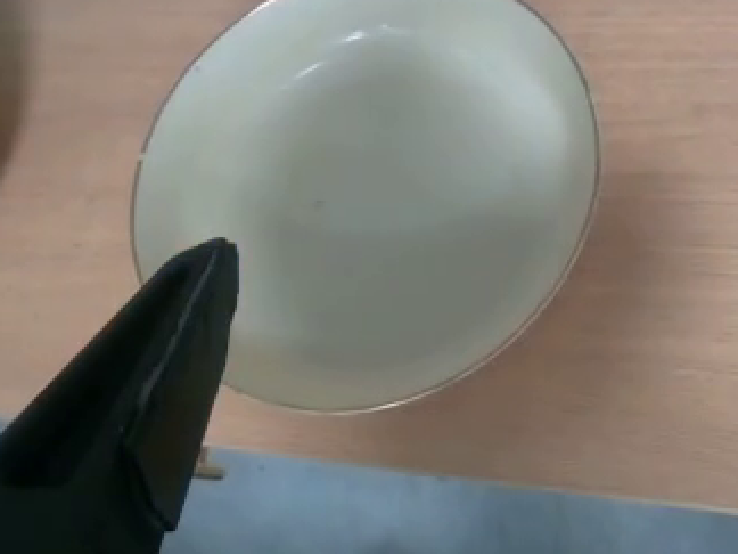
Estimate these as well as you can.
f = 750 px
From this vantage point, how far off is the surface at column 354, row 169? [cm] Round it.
Approx. 25cm

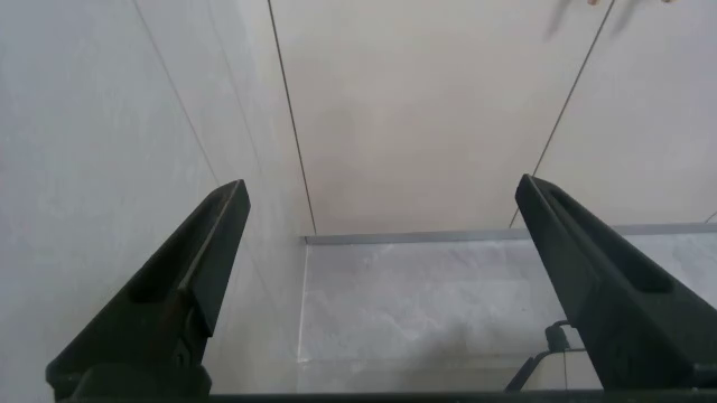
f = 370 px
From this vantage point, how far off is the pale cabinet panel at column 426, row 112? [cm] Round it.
Approx. 50cm

